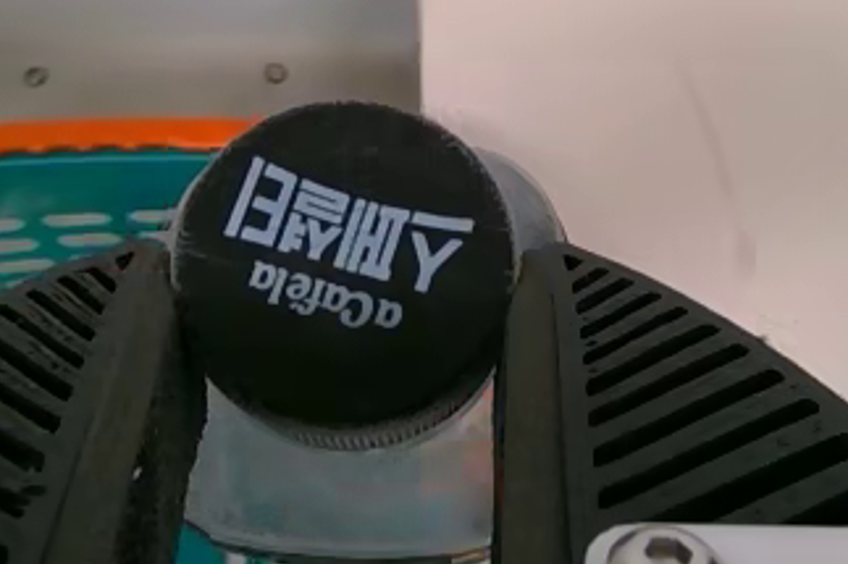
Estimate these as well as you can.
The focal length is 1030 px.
<question>Can you tell how far the black cap is from the camera?
Options: 24.2 cm | 16.7 cm | 11.6 cm</question>
<answer>11.6 cm</answer>
<question>How wide should I open the fingers to get around the black cap?
Options: 3.8 cm | 6.3 cm | 10.4 cm</question>
<answer>3.8 cm</answer>
